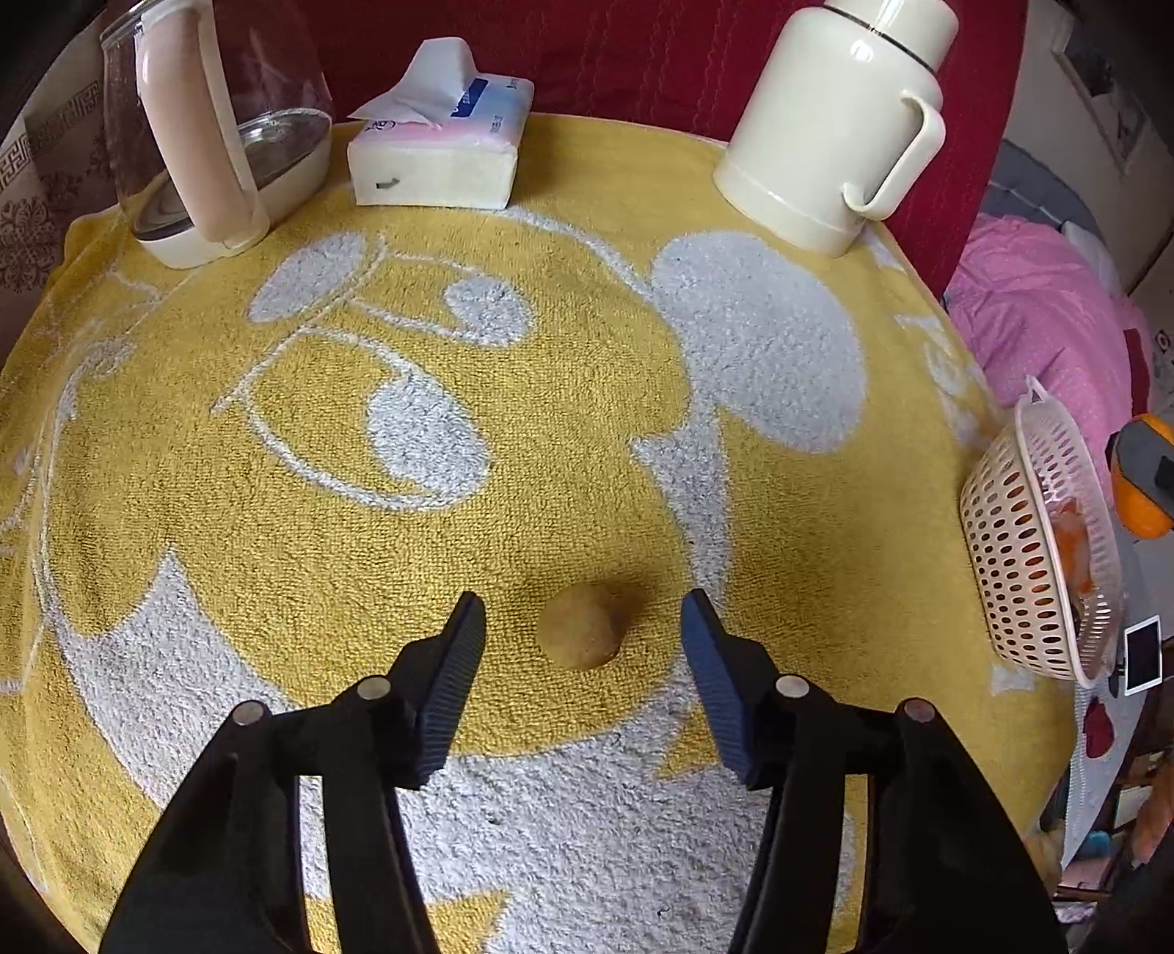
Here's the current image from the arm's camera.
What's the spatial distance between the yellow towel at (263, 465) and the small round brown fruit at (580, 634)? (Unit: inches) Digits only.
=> 5.1
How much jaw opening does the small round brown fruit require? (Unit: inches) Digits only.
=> 0.9
